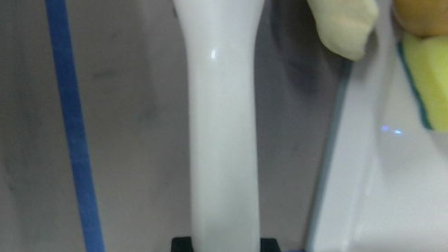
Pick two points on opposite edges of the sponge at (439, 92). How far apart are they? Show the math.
Actual span ≈ 6.1 cm
Edges: (439, 36), (439, 130)
Span in the image = 130 - 36 = 94 px
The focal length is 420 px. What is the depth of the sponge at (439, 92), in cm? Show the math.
Depth = focal length * actual span / span in the image = 420 * 6.1 / 94 = 27.3 cm
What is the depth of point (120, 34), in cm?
23.3
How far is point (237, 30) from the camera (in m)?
0.13
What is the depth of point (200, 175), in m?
0.14
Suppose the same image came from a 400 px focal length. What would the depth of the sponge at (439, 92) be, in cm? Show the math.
Depth = focal length * actual span / span in the image = 400 * 6.1 / 94 = 26.0 cm
